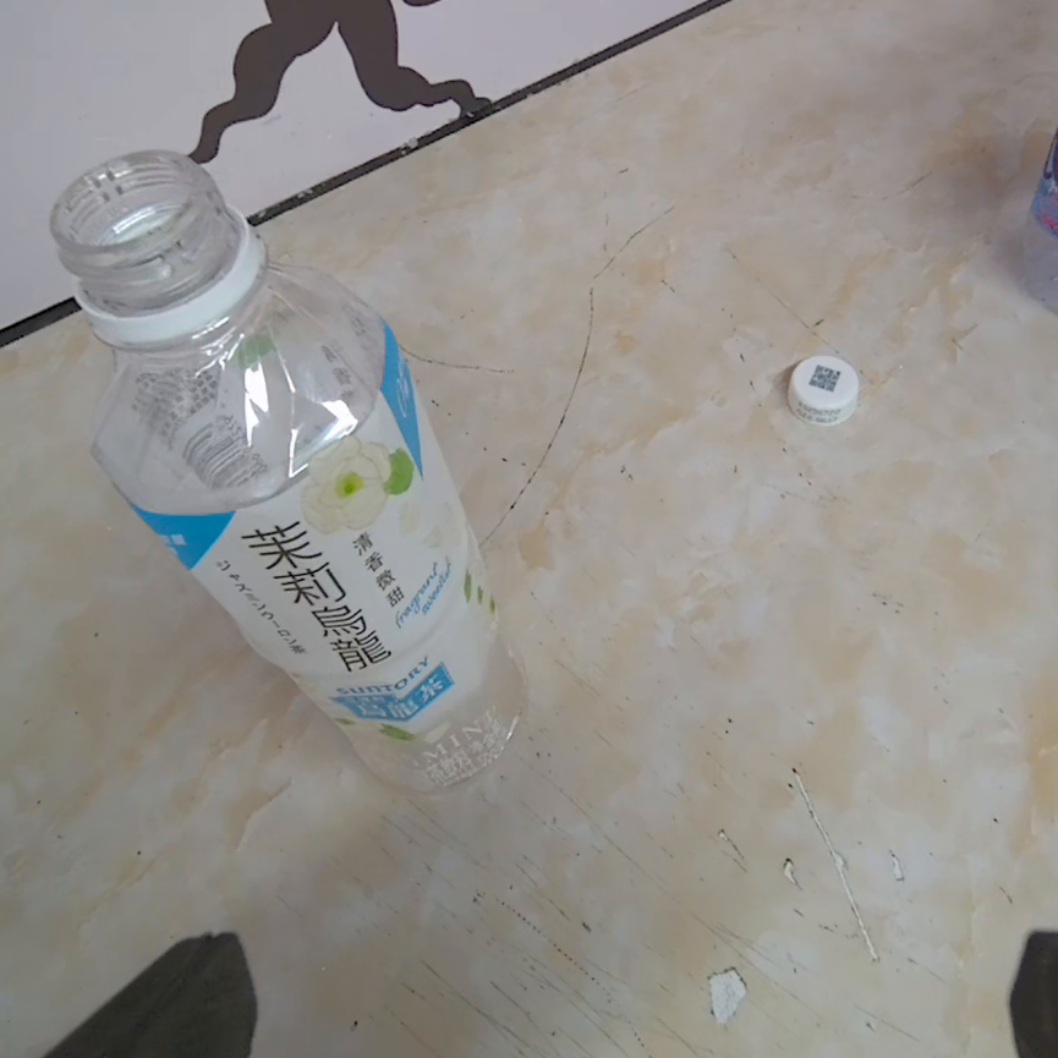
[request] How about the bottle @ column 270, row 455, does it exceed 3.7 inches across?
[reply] No
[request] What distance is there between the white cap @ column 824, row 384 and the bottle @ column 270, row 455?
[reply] 10.4 inches
